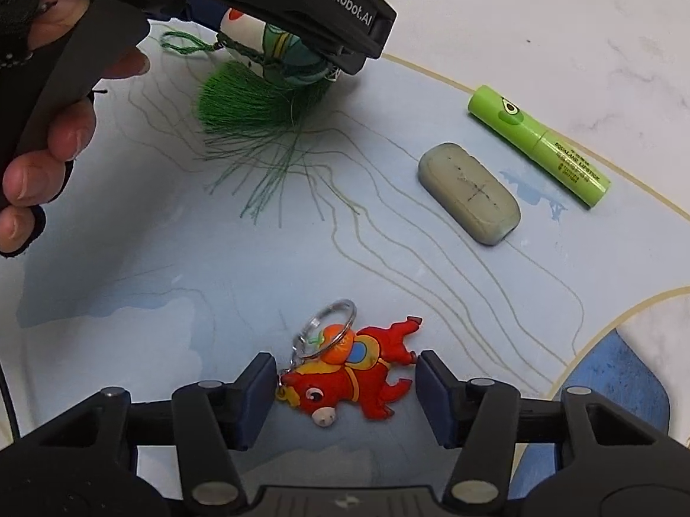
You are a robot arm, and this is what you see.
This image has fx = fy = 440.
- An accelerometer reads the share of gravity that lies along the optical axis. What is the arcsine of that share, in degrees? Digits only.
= 70
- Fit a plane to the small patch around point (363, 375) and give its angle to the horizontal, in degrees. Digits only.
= 6
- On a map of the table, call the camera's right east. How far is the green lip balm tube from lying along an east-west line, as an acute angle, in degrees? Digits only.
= 44
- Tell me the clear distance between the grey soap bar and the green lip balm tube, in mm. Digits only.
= 26
